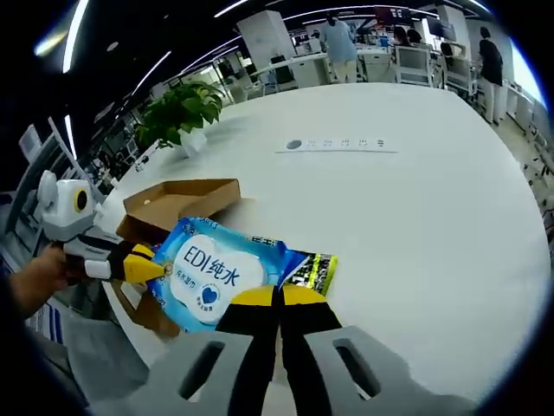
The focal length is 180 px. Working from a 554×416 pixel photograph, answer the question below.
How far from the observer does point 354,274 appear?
203 mm

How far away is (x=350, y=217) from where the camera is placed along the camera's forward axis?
25.9cm

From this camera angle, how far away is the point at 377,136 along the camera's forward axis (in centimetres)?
36.0

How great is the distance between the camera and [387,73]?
172.0 cm

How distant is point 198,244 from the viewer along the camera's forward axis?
0.555 feet

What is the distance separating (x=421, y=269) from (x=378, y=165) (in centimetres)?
21.0

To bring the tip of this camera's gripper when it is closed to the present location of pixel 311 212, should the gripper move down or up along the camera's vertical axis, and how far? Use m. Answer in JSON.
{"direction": "up", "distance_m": 0.042}

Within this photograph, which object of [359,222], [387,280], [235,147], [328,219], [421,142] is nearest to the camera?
[387,280]

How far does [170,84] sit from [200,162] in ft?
21.35

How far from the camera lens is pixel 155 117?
46.6 centimetres

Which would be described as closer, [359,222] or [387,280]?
[387,280]

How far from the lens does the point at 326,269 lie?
8.49 inches

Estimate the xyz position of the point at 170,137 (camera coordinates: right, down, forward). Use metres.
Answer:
(-0.356, -0.222, 0.498)

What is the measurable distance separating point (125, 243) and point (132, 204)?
0.30 meters

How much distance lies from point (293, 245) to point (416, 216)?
0.20m

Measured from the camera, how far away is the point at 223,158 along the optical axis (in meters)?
0.53

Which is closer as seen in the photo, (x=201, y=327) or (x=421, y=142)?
(x=201, y=327)

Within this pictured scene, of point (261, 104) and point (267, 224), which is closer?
point (267, 224)

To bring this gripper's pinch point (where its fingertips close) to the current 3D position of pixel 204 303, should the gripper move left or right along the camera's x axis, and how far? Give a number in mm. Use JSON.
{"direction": "left", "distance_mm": 71}

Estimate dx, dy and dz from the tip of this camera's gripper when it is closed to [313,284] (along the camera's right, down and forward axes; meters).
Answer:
(0.033, 0.045, 0.082)

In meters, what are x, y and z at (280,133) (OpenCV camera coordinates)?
(0.008, -0.207, 0.507)

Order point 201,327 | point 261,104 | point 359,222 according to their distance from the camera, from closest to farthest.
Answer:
1. point 201,327
2. point 359,222
3. point 261,104

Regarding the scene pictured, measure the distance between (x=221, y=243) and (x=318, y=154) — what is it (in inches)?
11.81

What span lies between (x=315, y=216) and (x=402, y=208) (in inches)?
5.59

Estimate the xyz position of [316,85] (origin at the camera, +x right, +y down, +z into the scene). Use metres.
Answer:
(0.626, -1.946, 2.475)

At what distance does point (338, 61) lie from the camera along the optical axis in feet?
5.85

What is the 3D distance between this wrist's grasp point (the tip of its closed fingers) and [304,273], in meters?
0.11
